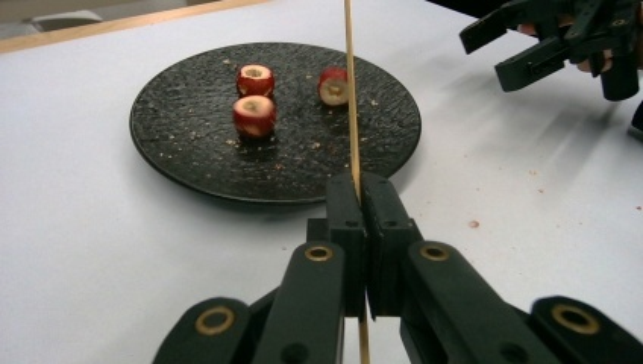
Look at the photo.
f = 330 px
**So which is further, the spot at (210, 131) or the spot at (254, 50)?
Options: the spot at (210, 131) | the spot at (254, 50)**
the spot at (254, 50)

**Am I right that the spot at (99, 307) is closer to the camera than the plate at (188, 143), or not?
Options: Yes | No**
Yes

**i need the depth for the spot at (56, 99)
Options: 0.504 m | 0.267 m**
0.267 m

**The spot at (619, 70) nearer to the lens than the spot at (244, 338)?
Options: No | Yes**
No

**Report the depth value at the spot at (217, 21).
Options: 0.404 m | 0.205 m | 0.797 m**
0.404 m

